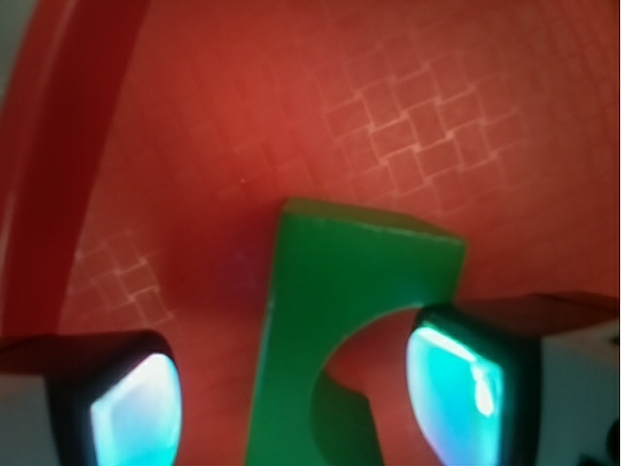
> Is the spot at (433, 117) less than 0.046 m from the camera?
No.
> How far does the camera sit from the spot at (420, 192)? Give it in metres.
0.077 m.
> From this vantage point, how far off is the spot at (389, 300)? Give it in metres.
0.061 m.
> please estimate depth for the spot at (355, 53)
Give it in metres.
0.071 m.
